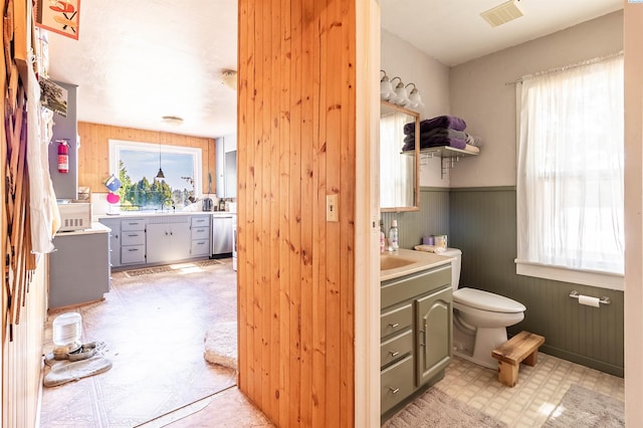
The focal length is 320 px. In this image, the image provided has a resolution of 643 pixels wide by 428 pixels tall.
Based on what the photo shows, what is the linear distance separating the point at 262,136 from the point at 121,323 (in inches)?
99.7

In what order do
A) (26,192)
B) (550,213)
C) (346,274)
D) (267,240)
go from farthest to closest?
(550,213) → (267,240) → (346,274) → (26,192)

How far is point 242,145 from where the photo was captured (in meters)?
1.92

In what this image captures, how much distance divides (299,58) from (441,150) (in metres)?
1.61

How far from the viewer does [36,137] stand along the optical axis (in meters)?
0.73

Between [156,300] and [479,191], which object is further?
[156,300]

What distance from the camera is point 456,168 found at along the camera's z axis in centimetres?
307

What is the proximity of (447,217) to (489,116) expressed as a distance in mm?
986

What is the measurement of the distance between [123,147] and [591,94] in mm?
6394

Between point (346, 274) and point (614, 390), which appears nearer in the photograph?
point (346, 274)

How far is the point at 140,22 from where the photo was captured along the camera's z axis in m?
2.30

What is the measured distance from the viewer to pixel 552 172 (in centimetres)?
248

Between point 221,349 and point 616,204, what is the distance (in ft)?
9.82

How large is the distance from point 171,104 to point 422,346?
4222mm

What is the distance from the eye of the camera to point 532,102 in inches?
101

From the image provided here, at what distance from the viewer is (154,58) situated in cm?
289

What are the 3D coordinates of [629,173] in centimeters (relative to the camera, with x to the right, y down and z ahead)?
(60, -8, 62)

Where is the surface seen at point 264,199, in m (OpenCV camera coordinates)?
(-0.31, -0.08, 1.73)

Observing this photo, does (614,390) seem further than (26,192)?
Yes

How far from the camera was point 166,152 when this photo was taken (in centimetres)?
614

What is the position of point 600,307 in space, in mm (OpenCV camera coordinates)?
(2007, 676, 2297)

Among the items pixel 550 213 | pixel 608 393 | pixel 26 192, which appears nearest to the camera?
pixel 26 192

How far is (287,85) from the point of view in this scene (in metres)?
1.53
